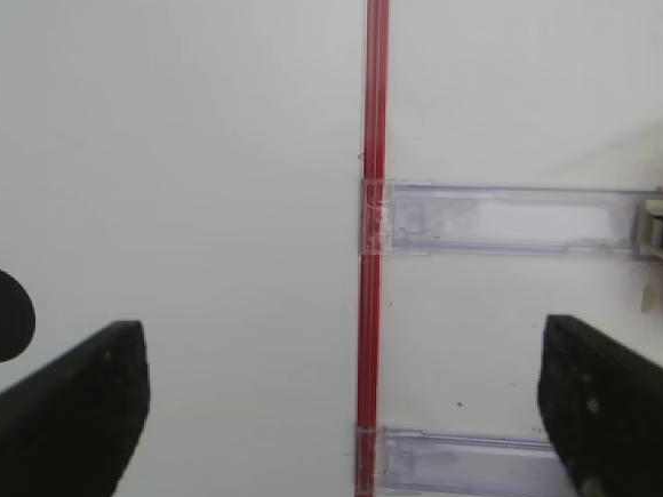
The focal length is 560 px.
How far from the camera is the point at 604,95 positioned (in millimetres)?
259

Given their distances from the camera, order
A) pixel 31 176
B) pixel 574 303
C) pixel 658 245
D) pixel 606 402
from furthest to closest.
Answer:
pixel 31 176 → pixel 574 303 → pixel 658 245 → pixel 606 402

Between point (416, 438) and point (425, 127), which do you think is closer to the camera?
point (425, 127)

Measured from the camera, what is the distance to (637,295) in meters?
0.280

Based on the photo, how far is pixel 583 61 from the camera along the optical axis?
0.256 m

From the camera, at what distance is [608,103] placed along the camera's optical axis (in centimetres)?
25.9

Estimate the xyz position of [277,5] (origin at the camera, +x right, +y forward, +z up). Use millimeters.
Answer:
(-26, 268, 117)

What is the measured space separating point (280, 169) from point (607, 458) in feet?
0.721

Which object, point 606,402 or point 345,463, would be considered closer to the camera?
point 606,402

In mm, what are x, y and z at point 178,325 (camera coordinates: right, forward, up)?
(-86, 319, -43)

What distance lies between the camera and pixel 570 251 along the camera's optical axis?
0.916 ft

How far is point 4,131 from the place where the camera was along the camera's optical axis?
0.998 feet

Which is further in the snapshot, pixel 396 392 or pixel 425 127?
pixel 396 392

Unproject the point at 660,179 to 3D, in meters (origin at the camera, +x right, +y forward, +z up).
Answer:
(0.156, 0.265, 0.033)

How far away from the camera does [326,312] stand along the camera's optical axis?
30.5 centimetres

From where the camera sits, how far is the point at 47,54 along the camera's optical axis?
0.290 m

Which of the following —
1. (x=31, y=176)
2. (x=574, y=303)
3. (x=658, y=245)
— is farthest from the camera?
(x=31, y=176)

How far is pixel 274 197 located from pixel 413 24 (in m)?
0.109

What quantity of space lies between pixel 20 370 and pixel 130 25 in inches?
8.33

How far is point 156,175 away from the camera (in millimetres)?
299

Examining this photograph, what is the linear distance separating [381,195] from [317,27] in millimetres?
88

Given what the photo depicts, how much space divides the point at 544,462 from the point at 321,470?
4.88 inches

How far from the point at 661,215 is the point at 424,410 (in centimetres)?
15.5
